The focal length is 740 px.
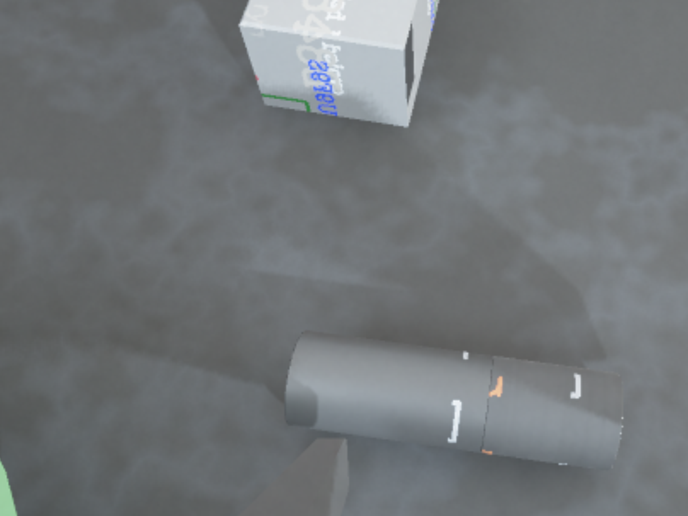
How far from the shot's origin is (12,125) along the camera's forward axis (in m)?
0.221

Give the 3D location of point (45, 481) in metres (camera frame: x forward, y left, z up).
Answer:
(0.175, 0.064, -0.049)

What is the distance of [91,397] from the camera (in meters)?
0.183

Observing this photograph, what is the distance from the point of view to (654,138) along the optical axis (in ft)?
0.649

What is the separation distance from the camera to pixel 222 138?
212 millimetres

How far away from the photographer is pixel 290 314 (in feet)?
0.611

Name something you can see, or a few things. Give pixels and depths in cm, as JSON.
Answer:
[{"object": "battery", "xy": [455, 399], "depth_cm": 15.1}]

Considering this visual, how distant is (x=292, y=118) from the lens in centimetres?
21.3

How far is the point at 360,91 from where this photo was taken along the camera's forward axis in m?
0.198

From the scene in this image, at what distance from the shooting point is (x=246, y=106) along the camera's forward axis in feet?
0.711

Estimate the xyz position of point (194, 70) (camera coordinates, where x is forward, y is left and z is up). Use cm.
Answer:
(22.4, 4.2, 5.4)
